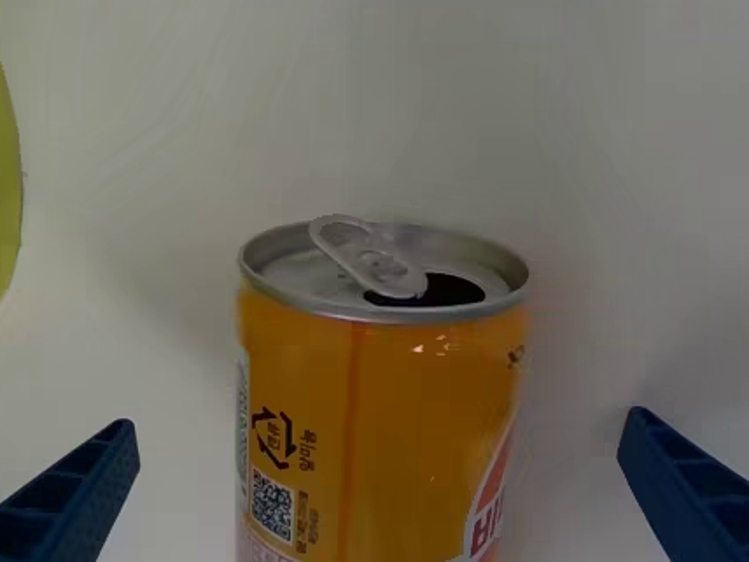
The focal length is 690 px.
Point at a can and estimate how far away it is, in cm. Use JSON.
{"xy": [382, 496], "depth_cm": 10.6}
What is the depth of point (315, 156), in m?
0.155
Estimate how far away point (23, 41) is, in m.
0.184
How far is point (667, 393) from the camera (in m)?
0.134
